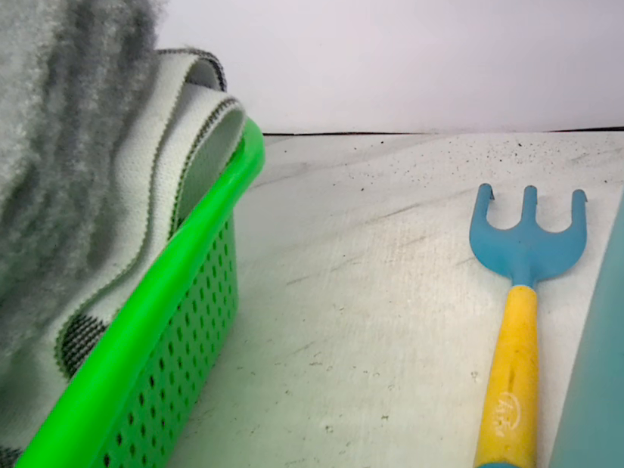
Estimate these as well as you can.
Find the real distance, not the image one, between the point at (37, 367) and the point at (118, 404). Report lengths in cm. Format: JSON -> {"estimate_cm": 3.5}
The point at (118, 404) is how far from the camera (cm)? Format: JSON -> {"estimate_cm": 16.3}
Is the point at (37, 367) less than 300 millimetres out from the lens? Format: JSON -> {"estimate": true}
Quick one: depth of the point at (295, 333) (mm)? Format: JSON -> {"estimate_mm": 295}
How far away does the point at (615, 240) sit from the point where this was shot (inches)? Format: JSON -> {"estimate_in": 4.0}
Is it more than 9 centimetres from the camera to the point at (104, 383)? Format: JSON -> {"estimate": true}
